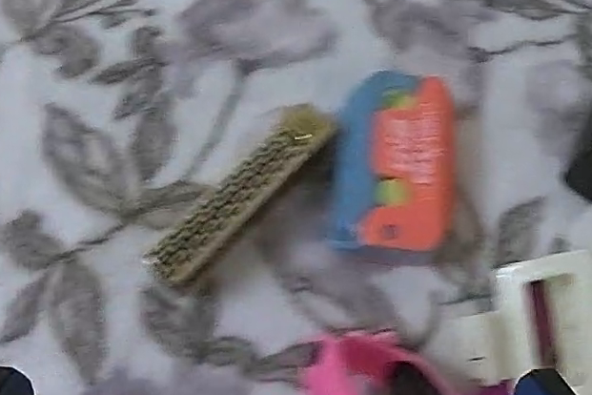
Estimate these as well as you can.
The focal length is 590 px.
To put a marker next to the woven tan bar on the side nearest the orange-and-blue card pack, should it go on the left or right of the woven tan bar in the photo?
=> right
Which side of the woven tan bar, right or left from the camera's view, is farther from the orange-and-blue card pack for a hand to reach in?
=> left
